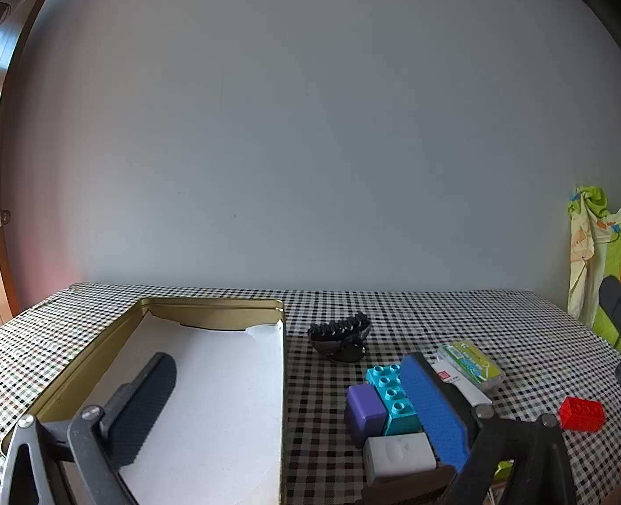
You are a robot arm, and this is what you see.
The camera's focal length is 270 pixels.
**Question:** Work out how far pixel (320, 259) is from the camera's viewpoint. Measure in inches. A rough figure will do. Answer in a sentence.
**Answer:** The camera is 19 inches from pixel (320, 259).

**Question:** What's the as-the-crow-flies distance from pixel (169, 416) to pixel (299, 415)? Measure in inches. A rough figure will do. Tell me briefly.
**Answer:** Looks like 4 inches.

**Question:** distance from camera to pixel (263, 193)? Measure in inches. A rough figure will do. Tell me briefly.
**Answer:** 18 inches, roughly.

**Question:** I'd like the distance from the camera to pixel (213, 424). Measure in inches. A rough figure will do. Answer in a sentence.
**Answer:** It's 7 inches away.

